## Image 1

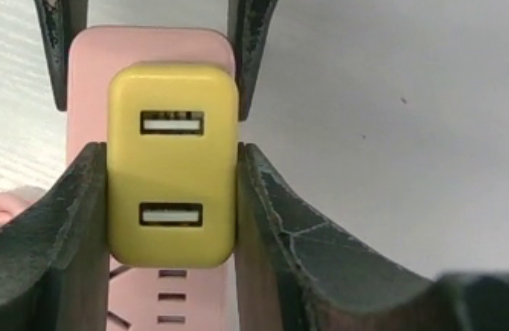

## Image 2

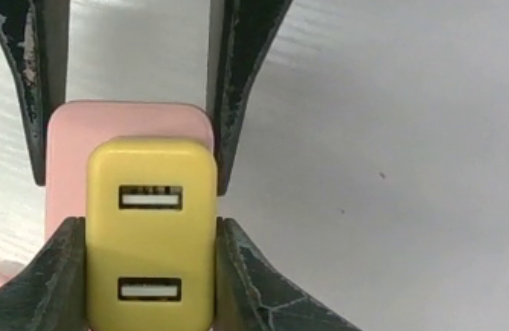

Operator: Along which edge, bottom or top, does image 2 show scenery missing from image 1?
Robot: top
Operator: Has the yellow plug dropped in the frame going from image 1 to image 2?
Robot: yes
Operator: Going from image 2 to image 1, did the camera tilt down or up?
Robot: down
